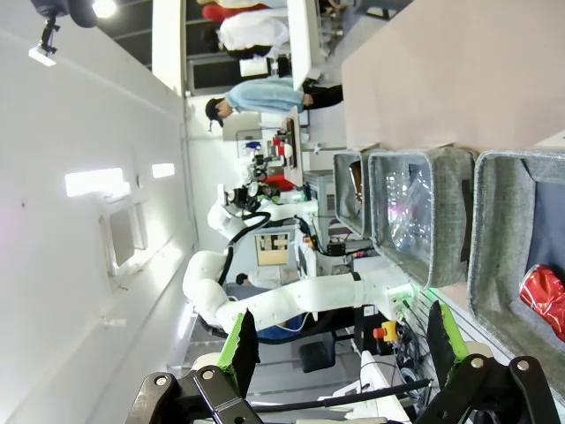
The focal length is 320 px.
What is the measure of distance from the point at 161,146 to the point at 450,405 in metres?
5.13

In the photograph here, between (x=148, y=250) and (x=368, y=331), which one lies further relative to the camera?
(x=148, y=250)

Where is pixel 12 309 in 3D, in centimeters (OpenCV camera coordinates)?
(-147.1, 48.6, 129.8)

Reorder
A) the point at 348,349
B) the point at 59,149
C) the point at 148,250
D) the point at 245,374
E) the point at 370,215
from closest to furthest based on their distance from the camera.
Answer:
the point at 245,374, the point at 370,215, the point at 59,149, the point at 148,250, the point at 348,349

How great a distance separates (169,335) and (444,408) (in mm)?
4281

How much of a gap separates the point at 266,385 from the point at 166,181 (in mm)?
3291

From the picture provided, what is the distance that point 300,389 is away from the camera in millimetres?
3590

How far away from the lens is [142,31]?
538.2cm

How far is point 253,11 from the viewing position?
10.411 feet

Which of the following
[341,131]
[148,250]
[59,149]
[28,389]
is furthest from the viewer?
[148,250]

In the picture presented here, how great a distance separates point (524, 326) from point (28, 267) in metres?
2.21

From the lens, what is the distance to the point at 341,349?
13.907 feet

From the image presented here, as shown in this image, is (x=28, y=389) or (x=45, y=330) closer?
(x=28, y=389)

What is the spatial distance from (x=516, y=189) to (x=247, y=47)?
4.26m

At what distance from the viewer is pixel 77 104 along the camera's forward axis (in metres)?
2.25

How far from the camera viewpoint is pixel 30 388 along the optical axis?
1.25 m

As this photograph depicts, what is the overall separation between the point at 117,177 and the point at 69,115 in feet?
3.28

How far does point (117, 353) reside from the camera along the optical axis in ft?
8.01

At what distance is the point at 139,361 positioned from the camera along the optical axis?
283.6 centimetres

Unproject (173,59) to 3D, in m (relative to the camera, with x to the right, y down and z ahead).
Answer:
(-2.059, -3.197, 5.579)

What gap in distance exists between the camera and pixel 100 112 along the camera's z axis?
8.806 feet

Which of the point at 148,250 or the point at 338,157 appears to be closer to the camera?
the point at 338,157

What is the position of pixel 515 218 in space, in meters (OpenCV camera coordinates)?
(0.310, -0.004, 0.342)
